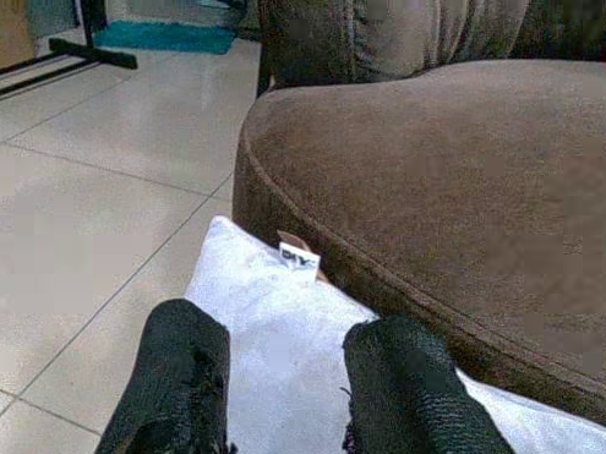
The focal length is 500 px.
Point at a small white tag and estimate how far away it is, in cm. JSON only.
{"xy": [300, 260], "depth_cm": 27.8}
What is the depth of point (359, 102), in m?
0.38
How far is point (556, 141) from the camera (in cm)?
30.1
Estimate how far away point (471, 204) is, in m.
0.27
